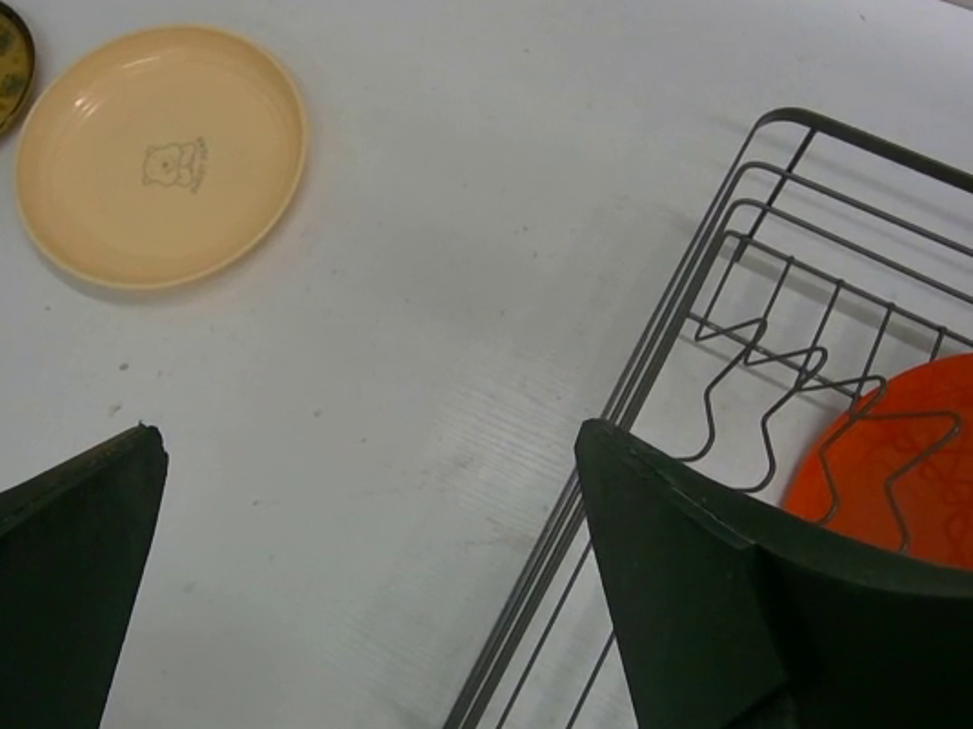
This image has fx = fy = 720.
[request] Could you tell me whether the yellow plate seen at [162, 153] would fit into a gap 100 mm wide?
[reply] Nope
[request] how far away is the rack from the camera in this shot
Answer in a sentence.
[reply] From the lens, the rack is about 439 mm away.
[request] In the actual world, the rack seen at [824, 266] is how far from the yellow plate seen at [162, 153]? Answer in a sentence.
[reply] The Euclidean distance from the rack seen at [824, 266] to the yellow plate seen at [162, 153] measures 435 mm.
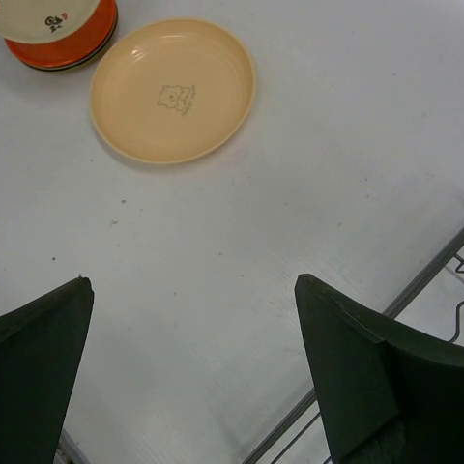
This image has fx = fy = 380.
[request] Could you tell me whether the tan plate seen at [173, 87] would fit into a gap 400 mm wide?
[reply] Yep
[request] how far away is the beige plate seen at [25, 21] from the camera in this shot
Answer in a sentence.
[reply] From the lens, the beige plate seen at [25, 21] is about 404 mm away.
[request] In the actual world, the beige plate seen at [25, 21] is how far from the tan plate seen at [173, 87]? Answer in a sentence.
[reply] The Euclidean distance from the beige plate seen at [25, 21] to the tan plate seen at [173, 87] measures 172 mm.
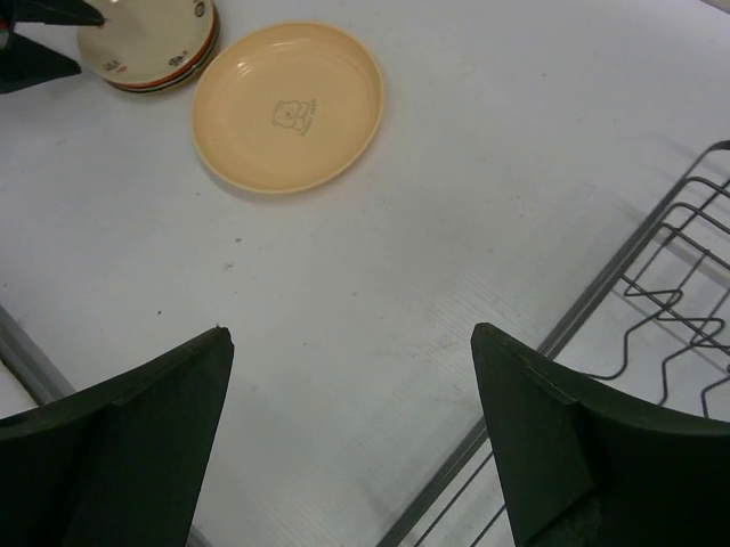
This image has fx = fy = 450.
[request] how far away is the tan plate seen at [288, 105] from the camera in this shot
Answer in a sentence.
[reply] From the lens, the tan plate seen at [288, 105] is about 469 mm away.
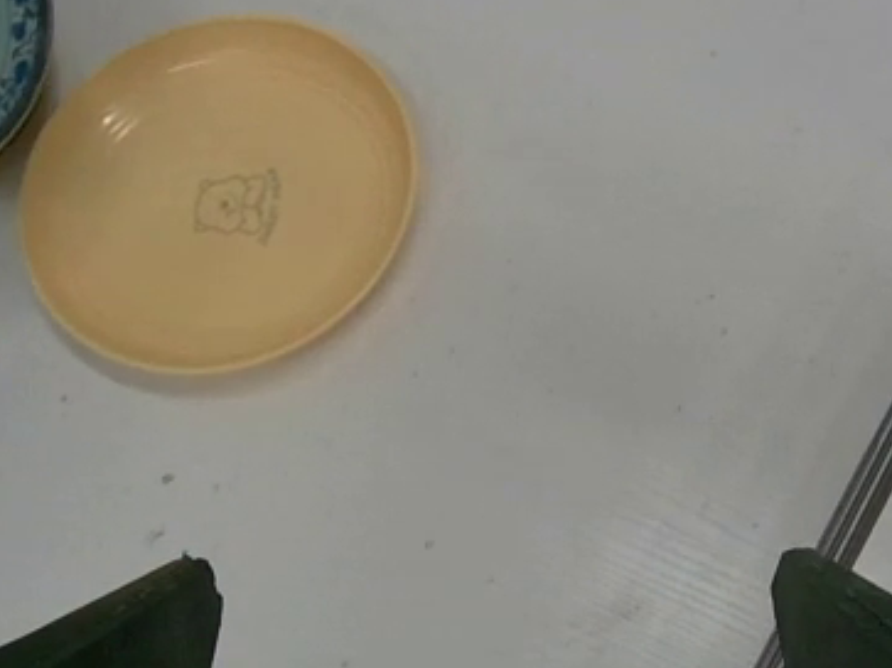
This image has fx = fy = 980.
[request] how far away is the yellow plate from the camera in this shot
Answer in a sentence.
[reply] From the lens, the yellow plate is about 491 mm away.
